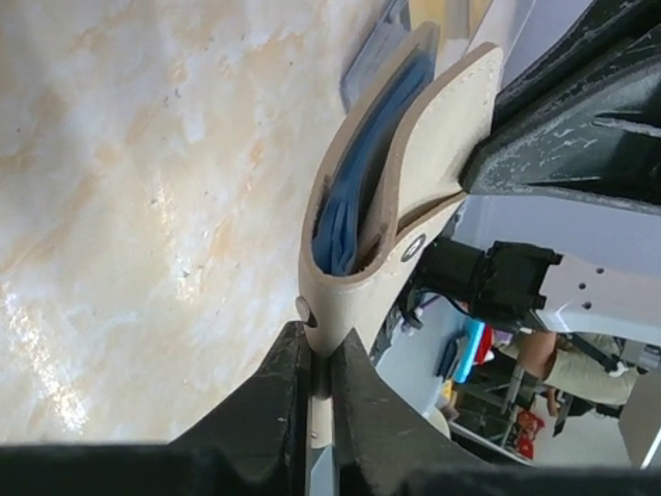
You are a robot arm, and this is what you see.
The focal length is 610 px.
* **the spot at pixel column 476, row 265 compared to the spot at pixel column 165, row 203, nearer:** the spot at pixel column 165, row 203
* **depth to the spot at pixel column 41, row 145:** 19.4 centimeters
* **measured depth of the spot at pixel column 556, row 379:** 179.2 centimeters
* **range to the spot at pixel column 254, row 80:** 29.0 centimeters
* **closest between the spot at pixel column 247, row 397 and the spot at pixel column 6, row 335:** the spot at pixel column 247, row 397
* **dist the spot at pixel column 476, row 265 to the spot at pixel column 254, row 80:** 40.9 centimeters
